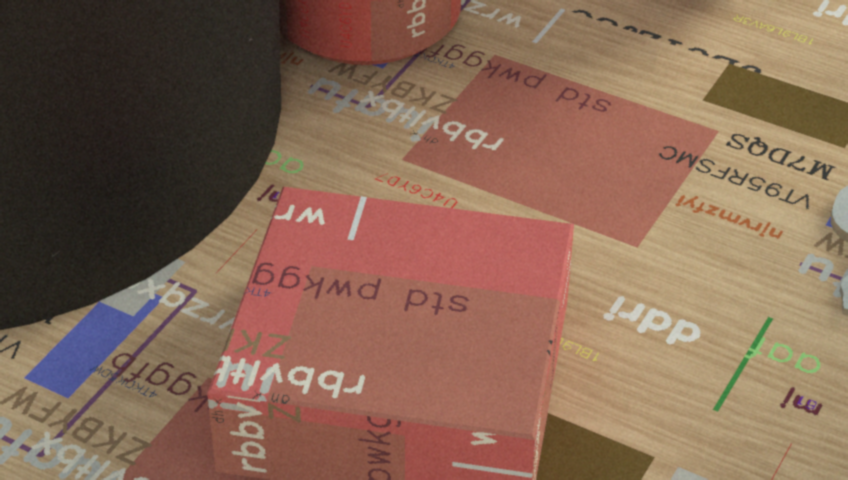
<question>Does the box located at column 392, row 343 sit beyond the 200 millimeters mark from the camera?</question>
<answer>yes</answer>
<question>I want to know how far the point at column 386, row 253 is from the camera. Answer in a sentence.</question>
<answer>That's 465 millimeters.</answer>
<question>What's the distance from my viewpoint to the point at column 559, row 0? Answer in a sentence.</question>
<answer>That's 599 millimeters.</answer>
